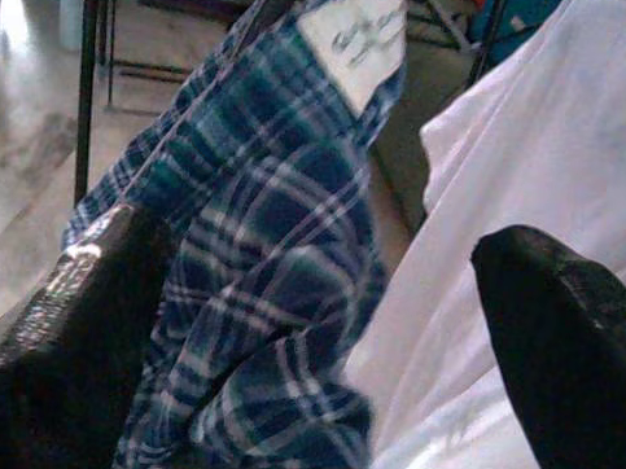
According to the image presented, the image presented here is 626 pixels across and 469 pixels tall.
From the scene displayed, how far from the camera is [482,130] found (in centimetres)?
51.9

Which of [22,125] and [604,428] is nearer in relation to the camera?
[604,428]

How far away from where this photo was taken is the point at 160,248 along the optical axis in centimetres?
9.2

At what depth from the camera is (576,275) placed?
78mm

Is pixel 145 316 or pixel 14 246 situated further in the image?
pixel 14 246

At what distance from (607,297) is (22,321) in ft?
0.25

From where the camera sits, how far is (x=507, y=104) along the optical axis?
0.48m

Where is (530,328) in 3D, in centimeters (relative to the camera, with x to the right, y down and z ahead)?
(3.5, 1.5, 8.7)

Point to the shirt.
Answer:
(249, 242)

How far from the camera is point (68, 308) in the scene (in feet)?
0.21

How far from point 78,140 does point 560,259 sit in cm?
64.7

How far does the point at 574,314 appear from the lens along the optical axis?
0.07m

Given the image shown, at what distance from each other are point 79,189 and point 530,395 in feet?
2.15

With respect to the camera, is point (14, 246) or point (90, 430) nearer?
point (90, 430)

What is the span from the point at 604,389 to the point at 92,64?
2.141 feet

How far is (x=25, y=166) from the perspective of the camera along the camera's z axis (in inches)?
38.48

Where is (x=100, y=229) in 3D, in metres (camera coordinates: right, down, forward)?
(-0.033, -0.001, 0.081)

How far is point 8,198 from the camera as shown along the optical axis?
91.7 centimetres
